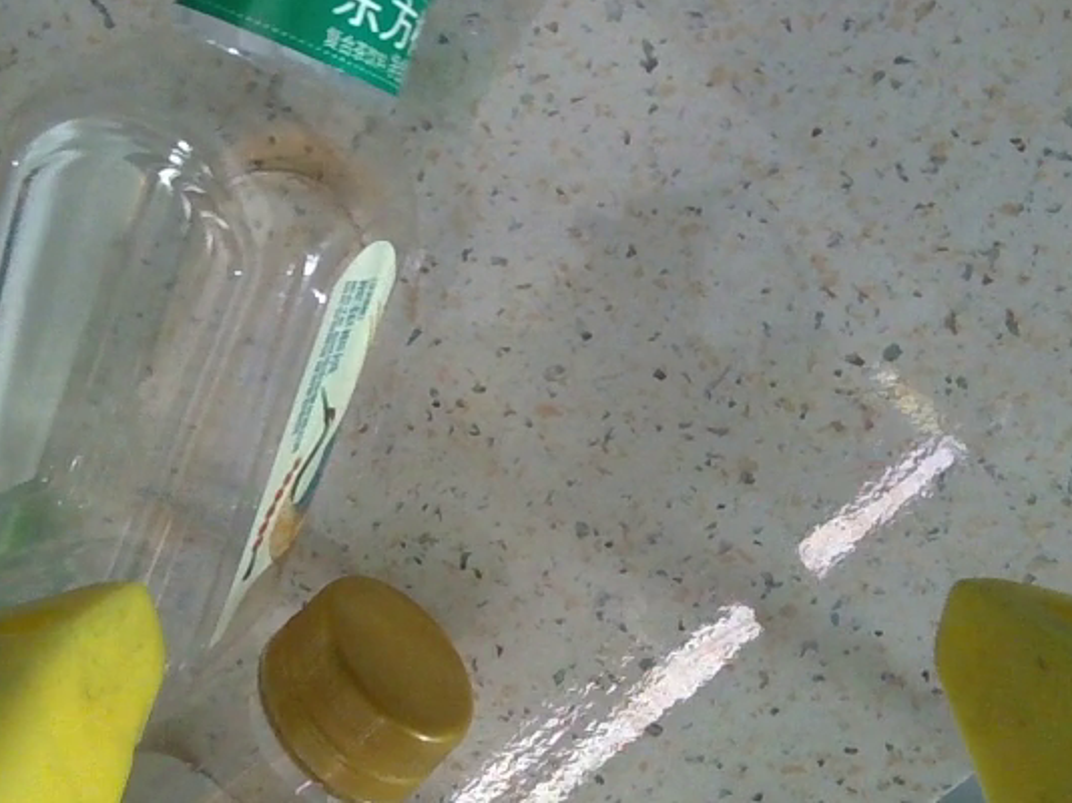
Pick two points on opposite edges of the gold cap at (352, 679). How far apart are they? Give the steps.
True size ~ 3.8 cm
Endpoints: (291, 618), (437, 764)
Size in the image = sqrt((437 - 291)**2 + (764 - 618)**2) = 206 px
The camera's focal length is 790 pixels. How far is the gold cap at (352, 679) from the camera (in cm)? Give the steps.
Depth = focal length * true size / size in the image = 790 * 3.8 / 206 = 14.6 cm
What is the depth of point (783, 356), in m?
0.160
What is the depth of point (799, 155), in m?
0.155
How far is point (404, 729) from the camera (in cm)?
13.6
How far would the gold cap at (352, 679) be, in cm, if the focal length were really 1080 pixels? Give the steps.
Depth = focal length * true size / size in the image = 1080 * 3.8 / 206 = 19.9 cm
